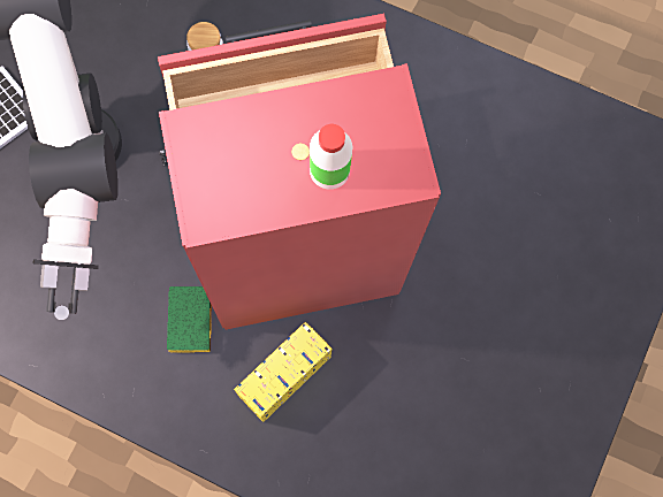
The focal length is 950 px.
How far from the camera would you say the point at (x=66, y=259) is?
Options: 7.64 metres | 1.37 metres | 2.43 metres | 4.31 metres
1.37 metres
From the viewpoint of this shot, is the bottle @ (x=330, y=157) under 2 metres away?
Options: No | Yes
Yes
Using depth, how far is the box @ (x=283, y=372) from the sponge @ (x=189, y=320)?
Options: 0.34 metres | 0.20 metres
0.20 metres
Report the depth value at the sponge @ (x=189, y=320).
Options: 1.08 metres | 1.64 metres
1.64 metres
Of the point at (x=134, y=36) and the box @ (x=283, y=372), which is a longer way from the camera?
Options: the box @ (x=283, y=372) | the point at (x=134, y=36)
the point at (x=134, y=36)
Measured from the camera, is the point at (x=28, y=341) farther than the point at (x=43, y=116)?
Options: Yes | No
Yes
